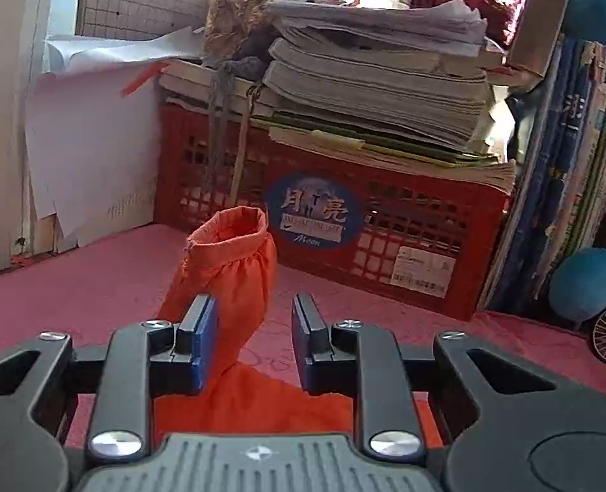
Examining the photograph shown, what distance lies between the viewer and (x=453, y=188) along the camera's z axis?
1.380ft

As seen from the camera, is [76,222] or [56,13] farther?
[76,222]

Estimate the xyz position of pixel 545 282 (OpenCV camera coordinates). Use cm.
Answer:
(24.0, 4.1, 42.8)

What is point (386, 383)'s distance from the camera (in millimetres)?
80

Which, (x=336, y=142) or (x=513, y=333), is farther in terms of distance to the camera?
(x=513, y=333)

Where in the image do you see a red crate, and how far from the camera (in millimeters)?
(387,237), 454 millimeters

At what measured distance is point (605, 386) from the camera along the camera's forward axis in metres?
0.35

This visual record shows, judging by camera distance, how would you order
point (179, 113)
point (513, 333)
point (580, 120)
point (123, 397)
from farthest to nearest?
point (179, 113)
point (513, 333)
point (580, 120)
point (123, 397)

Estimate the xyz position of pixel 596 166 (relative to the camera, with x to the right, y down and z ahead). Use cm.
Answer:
(29.0, -6.9, 39.8)

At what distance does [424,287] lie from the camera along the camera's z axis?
0.45 meters

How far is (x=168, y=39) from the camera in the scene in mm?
474

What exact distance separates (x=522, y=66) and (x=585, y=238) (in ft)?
0.58

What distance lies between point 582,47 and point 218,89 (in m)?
0.36

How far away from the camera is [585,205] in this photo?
16.08 inches

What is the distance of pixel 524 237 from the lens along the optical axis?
42.9cm

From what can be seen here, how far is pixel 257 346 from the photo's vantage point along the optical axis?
0.34m

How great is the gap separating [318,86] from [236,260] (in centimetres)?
30.2

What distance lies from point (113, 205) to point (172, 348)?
1.323 ft
